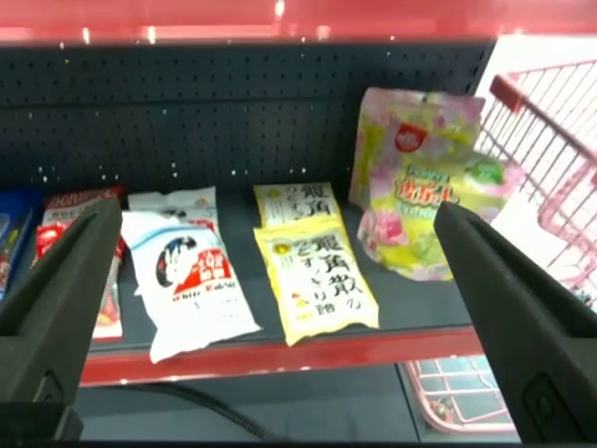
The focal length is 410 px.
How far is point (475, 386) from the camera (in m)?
0.858
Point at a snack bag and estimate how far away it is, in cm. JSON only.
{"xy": [189, 286], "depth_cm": 50.6}
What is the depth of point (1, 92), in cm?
54.4
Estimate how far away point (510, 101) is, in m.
0.544
